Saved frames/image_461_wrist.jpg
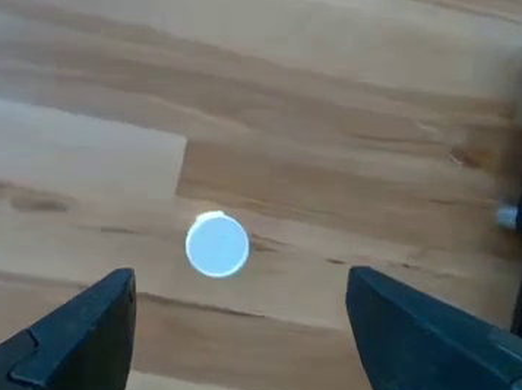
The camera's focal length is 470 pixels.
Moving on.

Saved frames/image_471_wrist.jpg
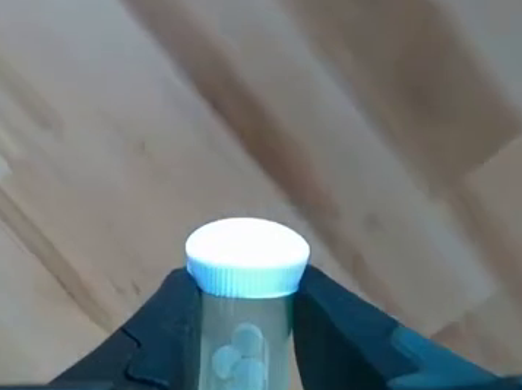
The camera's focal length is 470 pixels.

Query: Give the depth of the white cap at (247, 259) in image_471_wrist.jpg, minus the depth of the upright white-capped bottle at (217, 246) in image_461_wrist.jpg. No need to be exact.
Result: -11 cm
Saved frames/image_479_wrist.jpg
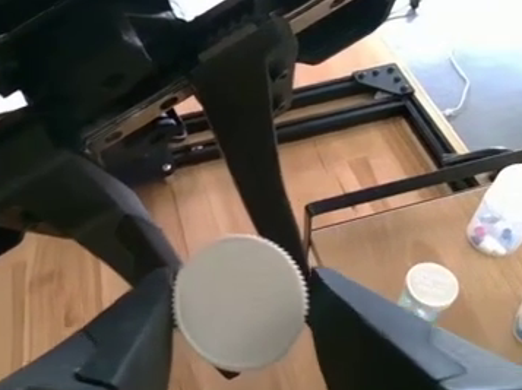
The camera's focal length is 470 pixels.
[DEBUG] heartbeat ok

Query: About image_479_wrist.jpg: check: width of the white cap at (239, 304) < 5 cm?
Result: Yes
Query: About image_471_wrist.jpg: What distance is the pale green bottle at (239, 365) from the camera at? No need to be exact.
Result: 10 cm
